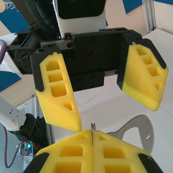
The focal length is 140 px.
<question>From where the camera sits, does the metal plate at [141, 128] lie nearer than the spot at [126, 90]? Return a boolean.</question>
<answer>false</answer>
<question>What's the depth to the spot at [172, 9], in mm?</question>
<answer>613</answer>
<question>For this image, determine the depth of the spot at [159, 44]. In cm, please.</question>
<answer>66.4</answer>
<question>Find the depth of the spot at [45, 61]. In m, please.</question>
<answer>0.115</answer>
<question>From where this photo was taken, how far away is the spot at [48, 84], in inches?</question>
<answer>4.1</answer>
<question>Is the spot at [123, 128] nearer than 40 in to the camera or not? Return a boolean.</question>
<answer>true</answer>
